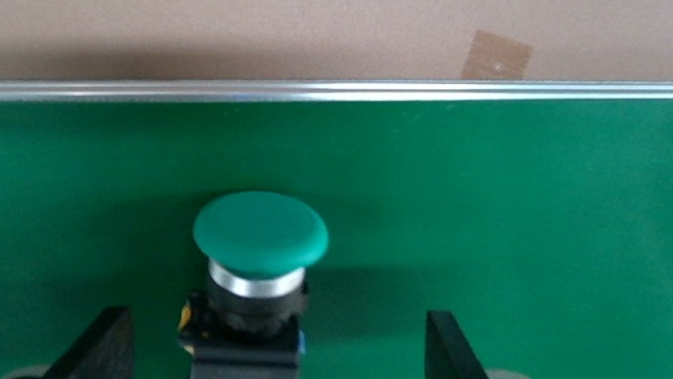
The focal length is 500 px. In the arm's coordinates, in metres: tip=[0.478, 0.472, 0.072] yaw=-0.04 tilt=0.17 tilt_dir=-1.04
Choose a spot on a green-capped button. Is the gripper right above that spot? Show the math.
Green-capped button: pixel (255, 309)
Spot straight below the gripper: (283, 324)
Offset right in the picture ≈ -0.009 m
Offset up in the picture ≈ 0.018 m
Picture right, in the arm's axes = (cos(yaw), sin(yaw)) = (cos(-0.04), sin(-0.04)) = (0.999, -0.040)
Picture up, in the arm's axes = (-sin(yaw), cos(yaw)) = (0.040, 0.999)
Move = offset right × picture right + offset up × picture up = -0.009 × (0.999, -0.040) + 0.018 × (0.040, 0.999) = (-0.008, 0.018) m
New position = tip + move = (0.478, 0.472) + (-0.008, 0.018) = (0.470, 0.490) m
Length of the move = √((-0.008)² + 0.018²) = 0.01970 m
Lined up (within 0.02 m)? 0.01970 < 0.02, so yes
